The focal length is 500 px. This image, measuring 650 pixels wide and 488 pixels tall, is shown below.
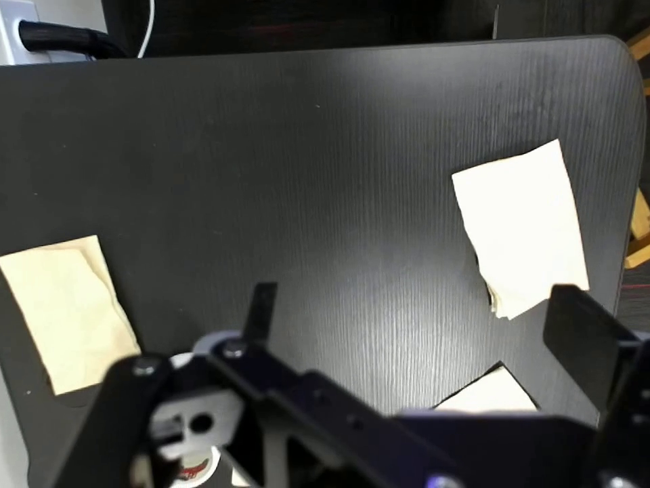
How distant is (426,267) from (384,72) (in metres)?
0.202

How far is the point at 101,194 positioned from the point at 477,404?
1.567ft

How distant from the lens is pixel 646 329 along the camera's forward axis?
1525 mm

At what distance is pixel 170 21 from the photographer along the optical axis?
4.145ft

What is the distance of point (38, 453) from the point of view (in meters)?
0.600

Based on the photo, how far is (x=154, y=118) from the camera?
470mm

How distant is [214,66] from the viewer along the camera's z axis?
17.95 inches

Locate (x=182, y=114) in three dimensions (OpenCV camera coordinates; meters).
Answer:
(-0.135, -0.122, 0.469)

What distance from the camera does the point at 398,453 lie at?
0.247 ft

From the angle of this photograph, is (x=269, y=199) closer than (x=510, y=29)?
Yes

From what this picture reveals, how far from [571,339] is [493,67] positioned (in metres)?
0.378

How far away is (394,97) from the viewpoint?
0.467 metres

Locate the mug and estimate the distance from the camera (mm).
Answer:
(203, 470), 489 mm

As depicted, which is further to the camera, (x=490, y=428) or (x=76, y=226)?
(x=76, y=226)

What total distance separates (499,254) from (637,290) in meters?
1.220

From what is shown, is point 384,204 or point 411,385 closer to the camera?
point 384,204

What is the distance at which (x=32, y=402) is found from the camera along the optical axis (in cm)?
57.4

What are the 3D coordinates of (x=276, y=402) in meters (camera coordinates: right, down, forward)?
(-0.009, 0.029, 0.090)
